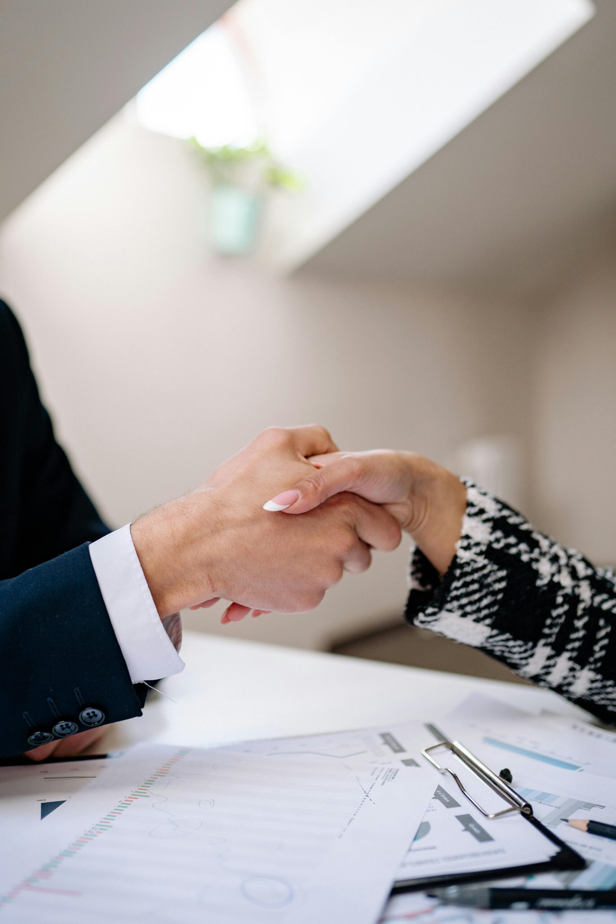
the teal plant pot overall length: 0.120 meters
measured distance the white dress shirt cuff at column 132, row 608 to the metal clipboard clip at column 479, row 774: 0.232 meters
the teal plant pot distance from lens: 1.304 meters
